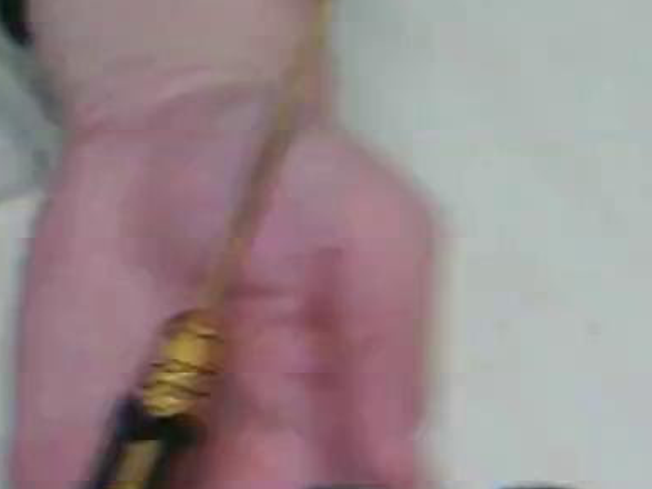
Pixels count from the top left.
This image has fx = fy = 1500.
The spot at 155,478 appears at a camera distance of 22.1 centimetres.
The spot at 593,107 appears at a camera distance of 45.7 centimetres.
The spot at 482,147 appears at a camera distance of 45.5 centimetres.
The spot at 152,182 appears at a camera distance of 27.0 centimetres.
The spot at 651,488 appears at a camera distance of 39.7 centimetres.
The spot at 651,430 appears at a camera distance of 40.4 centimetres.
